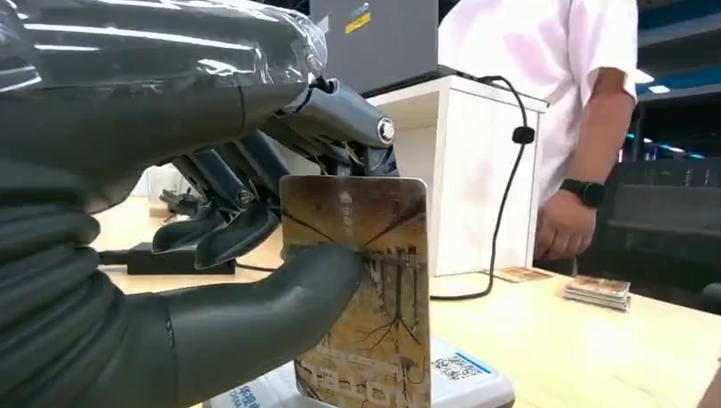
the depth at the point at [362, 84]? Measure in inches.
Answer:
Around 26.0 inches.
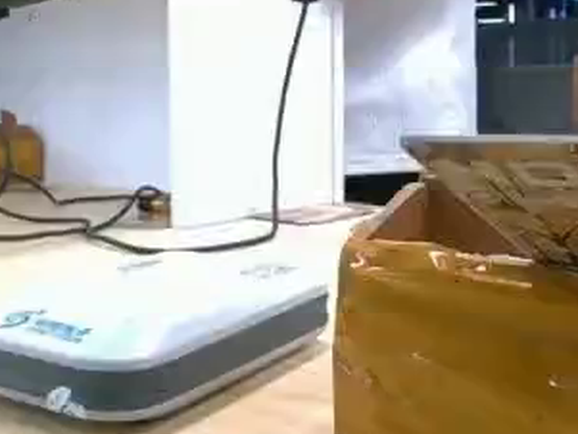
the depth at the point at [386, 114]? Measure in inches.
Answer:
Around 35.1 inches.
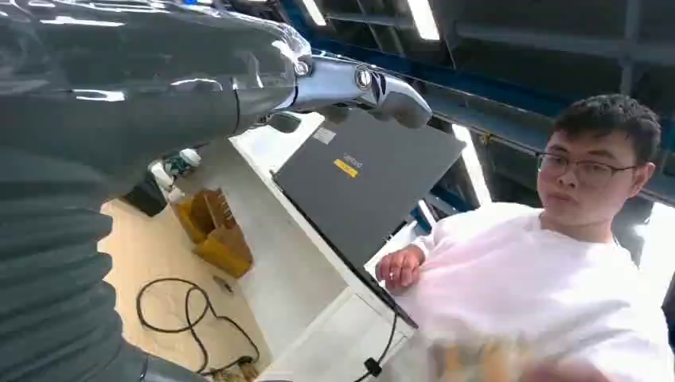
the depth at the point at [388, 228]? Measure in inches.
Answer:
Around 19.6 inches.
